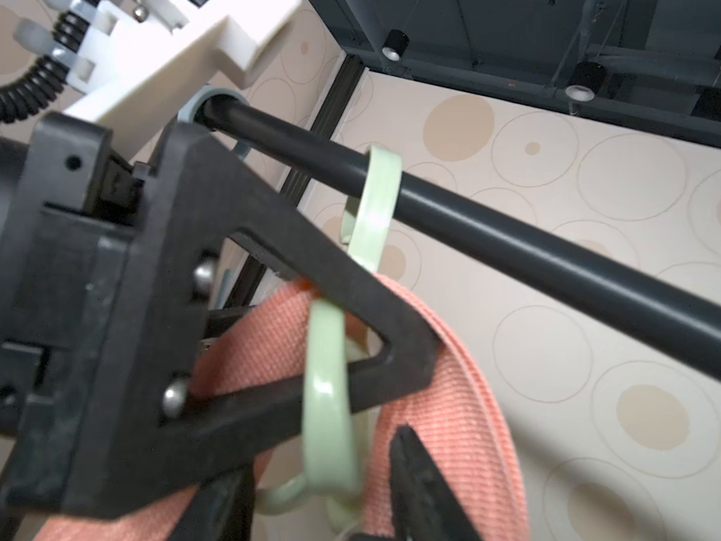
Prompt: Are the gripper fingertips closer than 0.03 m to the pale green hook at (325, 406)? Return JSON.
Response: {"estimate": true}

